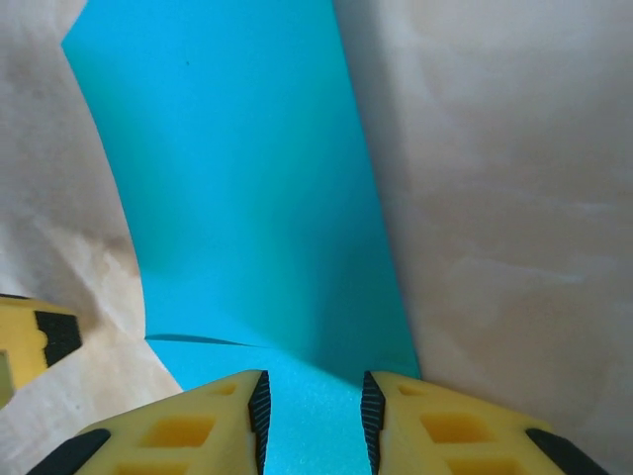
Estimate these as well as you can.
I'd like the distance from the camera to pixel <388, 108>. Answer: 7.8 cm
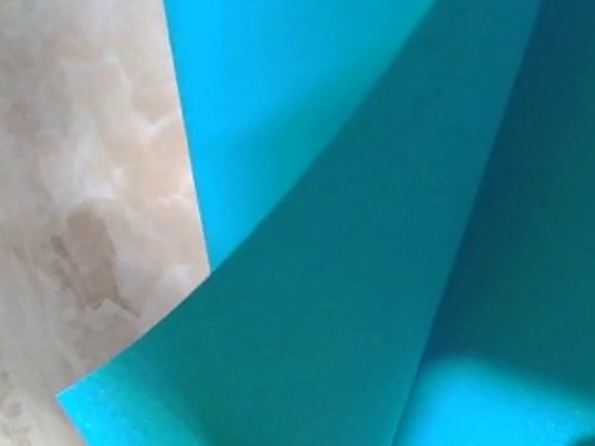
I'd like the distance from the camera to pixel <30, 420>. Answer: 29.3 cm
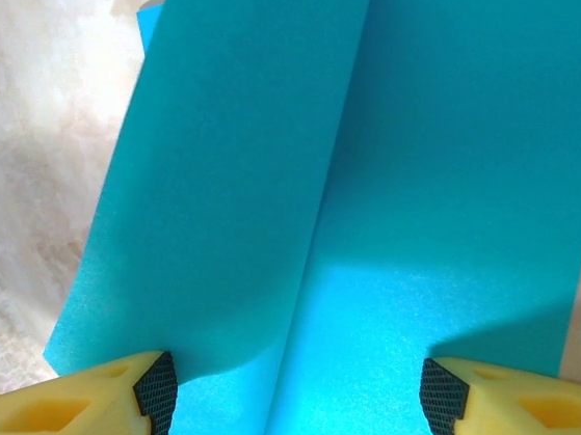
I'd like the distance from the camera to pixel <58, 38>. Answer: 12.6 cm
